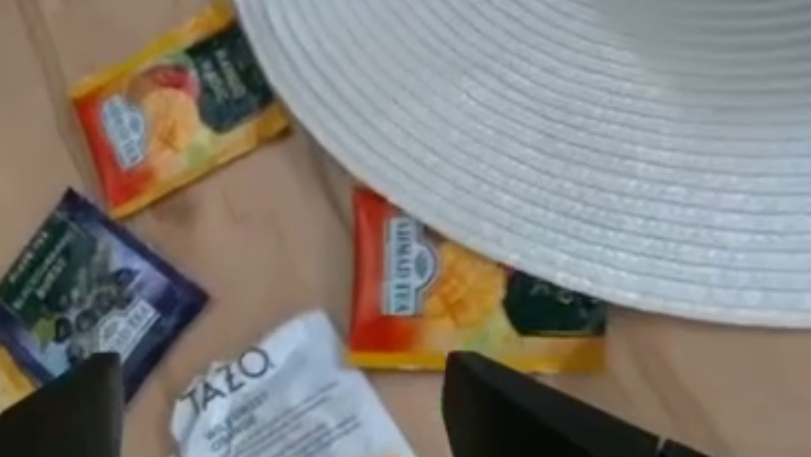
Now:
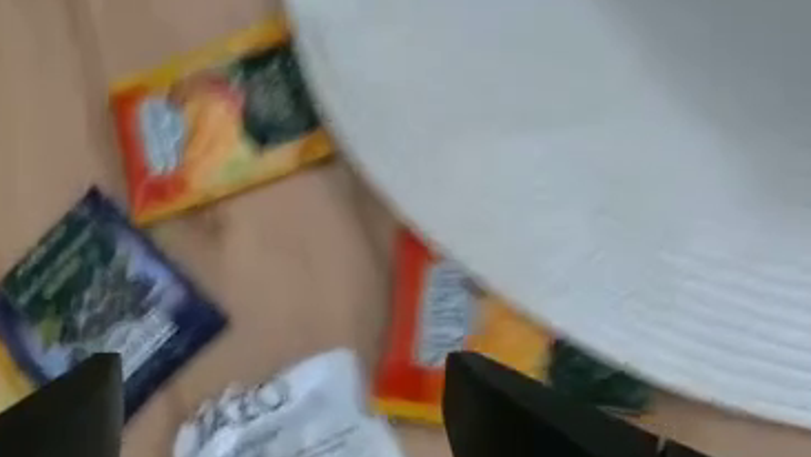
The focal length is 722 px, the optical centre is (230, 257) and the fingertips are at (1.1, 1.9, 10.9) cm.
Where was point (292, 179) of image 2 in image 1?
[253, 156]
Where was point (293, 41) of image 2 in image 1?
[239, 22]
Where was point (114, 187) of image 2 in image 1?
[88, 188]
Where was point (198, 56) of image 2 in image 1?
[150, 50]
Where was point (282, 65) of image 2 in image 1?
[230, 47]
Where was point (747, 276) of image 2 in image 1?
[687, 189]
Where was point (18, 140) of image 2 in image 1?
out of view
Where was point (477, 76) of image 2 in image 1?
[413, 30]
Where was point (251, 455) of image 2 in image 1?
[243, 421]
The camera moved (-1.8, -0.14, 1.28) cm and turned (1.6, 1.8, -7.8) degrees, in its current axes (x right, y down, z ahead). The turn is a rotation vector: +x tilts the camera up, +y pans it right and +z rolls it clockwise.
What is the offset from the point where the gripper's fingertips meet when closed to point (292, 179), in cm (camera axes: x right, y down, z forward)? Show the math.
Match in image 1: (253, 156)
Lens distortion: small
Corrected for the turn = (253, 156) rotated by (-1.6, -1.8, 7.8) degrees = (242, 179)
Disparity in x = 242 − 292 = -50 px
Pixels from centre = 242 − 230 = 12 px
Depth = (focal length × move right − pixels from centre × move ahead) ÷ disparity = (722 × (-1.8) − 12 × 1.28) ÷ (-50) = (-1299.6 − 15.36) ÷ (-50) = -1314.96 ÷ (-50) = 26.3 cm
Right of the camera = (x − centre x) × depth ÷ focal length = (292 − 230) × 26.3 ÷ 722 = 2.3 cm
Down from the camera = (y − centre y) × depth ÷ focal length = (179 − 257) × 26.3 ÷ 722 = -2.8 cm
From the fingertips = (right, down, depth) − fingertips = (2.3, -2.8, 26.3) − (1.1, 1.9, 10.9) = (1.2, -4.7, 15.4) cm
Between the fingers? no
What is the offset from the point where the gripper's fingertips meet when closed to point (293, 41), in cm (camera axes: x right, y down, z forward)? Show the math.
Match in image 1: (239, 22)
Lens distortion: small
Corrected for the turn = (239, 22) rotated by (-1.6, -1.8, 7.8) degrees = (247, 46)
Disparity in x = 247 − 293 = -46 px
Pixels from centre = 247 − 230 = 17 px
Depth = (focal length × move right − pixels from centre × move ahead) ÷ disparity = (722 × (-1.8) − 17 × 1.28) ÷ (-46) = (-1299.6 − 21.76) ÷ (-46) = -1321.36 ÷ (-46) = 28.7 cm
Right of the camera = (x − centre x) × depth ÷ focal length = (293 − 230) × 28.7 ÷ 722 = 2.5 cm
Down from the camera = (y − centre y) × depth ÷ focal length = (41 − 257) × 28.7 ÷ 722 = -8.6 cm
From the fingertips = (right, down, depth) − fingertips = (2.5, -8.6, 28.7) − (1.1, 1.9, 10.9) = (1.4, -10.5, 17.8) cm
Between the fingers? no
